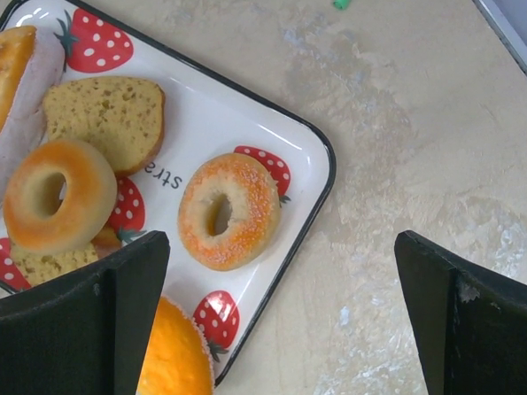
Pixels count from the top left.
Does the bagel at (52, 224) appear on the left or right relative to the tool tip?
Left
Can you tell me the distance from the gripper's fingers to the strawberry-print tray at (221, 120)?
22.6 cm
Is the bagel at (52, 224) beyond where the jaws end up after a 20 cm advance along their pointing direction? (yes/no)
No
